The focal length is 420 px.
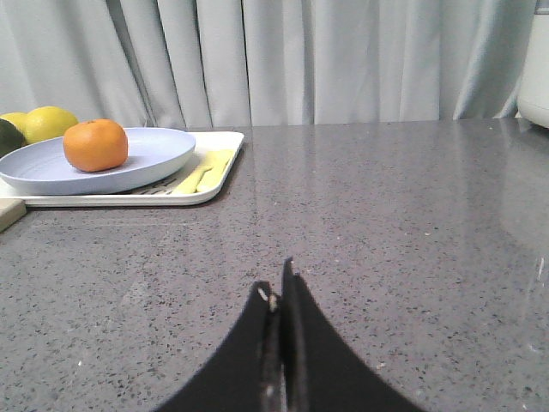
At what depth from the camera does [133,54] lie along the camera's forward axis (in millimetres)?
724

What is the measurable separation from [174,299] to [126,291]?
3.9 cm

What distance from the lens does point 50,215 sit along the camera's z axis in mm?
430

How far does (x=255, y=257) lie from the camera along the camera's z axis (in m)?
0.332

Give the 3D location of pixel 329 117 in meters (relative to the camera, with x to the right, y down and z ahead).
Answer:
(0.102, -0.138, 0.742)

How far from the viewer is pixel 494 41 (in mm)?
665

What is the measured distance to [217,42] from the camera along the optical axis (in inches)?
27.92

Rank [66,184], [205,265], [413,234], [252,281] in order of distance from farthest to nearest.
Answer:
1. [66,184]
2. [413,234]
3. [205,265]
4. [252,281]

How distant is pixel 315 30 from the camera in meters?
0.685

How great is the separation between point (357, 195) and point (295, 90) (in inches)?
14.03

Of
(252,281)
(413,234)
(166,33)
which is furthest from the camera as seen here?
(166,33)

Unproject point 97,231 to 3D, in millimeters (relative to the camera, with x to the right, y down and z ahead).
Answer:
(-161, 32, 391)

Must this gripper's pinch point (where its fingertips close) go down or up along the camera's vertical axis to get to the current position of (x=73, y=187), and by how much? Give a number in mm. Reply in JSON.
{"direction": "up", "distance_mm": 40}

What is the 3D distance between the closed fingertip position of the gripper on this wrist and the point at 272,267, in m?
0.202

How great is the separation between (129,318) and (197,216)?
5.90 inches

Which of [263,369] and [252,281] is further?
[252,281]

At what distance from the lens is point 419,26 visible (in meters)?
0.663

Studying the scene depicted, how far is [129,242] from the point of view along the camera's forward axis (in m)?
0.366

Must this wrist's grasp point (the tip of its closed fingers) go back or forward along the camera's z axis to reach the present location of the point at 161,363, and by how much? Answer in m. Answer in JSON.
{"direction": "forward", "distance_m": 0.116}

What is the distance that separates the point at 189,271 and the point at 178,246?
4.3 centimetres

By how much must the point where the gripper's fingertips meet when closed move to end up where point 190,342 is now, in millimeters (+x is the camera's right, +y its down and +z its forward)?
(-50, 53, 129)

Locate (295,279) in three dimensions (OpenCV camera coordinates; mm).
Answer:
(6, 22, 111)

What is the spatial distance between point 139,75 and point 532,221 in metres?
0.633

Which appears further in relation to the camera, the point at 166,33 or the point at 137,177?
the point at 166,33

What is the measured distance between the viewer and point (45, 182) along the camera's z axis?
0.423m

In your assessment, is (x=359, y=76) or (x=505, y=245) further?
(x=359, y=76)

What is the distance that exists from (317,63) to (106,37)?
0.350 meters
